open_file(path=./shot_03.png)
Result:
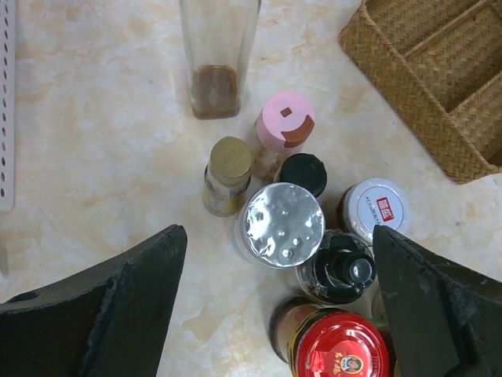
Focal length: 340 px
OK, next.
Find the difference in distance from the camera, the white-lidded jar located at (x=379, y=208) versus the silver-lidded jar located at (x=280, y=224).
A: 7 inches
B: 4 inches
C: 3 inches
C
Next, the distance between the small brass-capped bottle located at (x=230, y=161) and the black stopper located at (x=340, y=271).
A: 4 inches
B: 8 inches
A
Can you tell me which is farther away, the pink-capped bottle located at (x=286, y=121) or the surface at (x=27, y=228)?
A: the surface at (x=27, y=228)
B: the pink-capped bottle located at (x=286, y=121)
A
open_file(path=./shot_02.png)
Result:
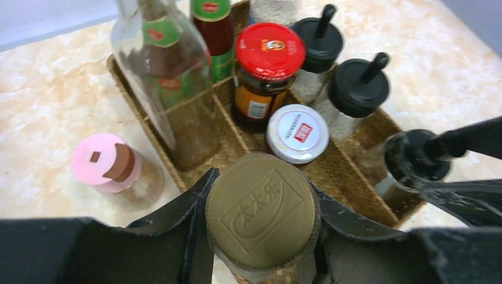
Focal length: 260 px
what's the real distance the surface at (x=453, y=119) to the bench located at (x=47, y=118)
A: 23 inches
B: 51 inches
A
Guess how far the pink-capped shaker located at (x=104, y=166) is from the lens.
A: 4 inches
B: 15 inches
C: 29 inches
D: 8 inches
D
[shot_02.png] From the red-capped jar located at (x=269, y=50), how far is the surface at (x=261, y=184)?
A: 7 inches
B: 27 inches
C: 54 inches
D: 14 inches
A
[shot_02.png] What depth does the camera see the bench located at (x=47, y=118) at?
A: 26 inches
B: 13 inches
B
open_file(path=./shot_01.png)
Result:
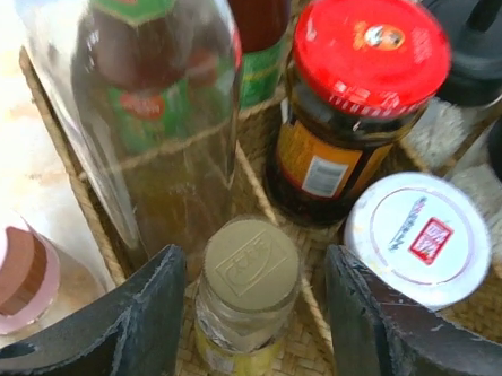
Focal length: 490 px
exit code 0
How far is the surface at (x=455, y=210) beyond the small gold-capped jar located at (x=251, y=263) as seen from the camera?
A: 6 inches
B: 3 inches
B
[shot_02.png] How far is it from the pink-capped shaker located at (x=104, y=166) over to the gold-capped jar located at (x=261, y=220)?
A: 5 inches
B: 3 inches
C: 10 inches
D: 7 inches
D
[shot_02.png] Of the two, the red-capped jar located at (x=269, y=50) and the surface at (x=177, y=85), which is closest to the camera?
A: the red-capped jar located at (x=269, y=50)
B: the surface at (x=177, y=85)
B
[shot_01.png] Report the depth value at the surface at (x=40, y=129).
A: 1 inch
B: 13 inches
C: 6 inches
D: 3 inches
B
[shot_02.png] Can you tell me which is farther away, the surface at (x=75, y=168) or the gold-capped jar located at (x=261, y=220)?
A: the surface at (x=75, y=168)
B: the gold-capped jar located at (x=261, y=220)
A
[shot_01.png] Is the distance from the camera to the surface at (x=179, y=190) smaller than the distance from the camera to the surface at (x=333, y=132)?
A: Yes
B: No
A
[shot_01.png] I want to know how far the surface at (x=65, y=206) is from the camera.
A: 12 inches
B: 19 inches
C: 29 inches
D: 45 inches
A
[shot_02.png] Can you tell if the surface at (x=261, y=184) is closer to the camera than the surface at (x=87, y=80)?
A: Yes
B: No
A
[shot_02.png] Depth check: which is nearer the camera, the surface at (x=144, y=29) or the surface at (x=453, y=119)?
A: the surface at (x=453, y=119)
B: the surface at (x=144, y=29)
B
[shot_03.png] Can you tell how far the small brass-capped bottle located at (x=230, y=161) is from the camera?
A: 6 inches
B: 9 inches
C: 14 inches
B
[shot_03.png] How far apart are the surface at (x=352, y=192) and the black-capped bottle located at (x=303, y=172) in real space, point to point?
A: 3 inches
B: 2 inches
B
